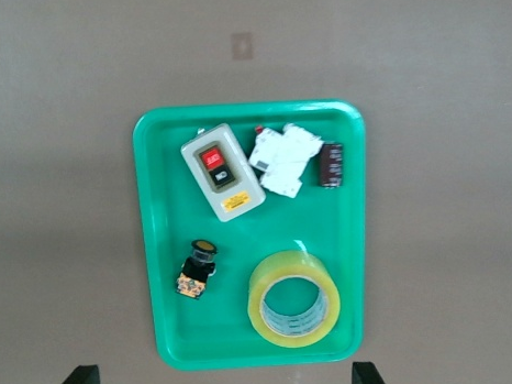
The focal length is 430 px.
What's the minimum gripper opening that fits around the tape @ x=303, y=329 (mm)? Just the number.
107
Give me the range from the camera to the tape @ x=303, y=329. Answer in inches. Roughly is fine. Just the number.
21
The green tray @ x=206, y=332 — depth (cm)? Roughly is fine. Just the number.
57
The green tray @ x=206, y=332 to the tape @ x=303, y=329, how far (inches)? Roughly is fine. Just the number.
5
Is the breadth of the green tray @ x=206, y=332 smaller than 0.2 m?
No.
